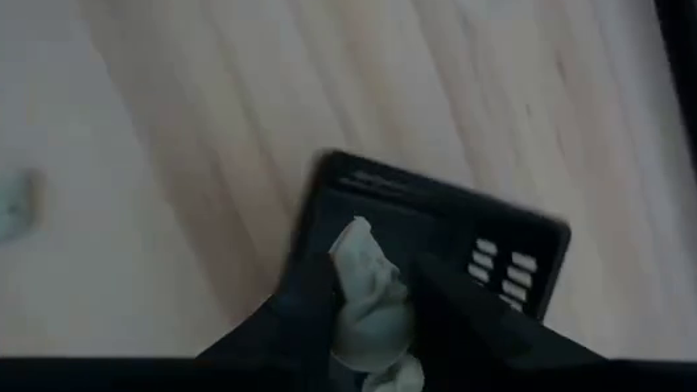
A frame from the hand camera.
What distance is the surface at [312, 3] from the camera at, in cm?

20.2 cm

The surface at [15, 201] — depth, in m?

0.180 m

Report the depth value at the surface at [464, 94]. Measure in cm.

22.5 cm

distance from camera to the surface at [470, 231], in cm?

21.0 cm

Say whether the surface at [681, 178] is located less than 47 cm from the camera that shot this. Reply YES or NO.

YES

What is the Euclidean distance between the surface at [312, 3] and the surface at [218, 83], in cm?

5.8 cm

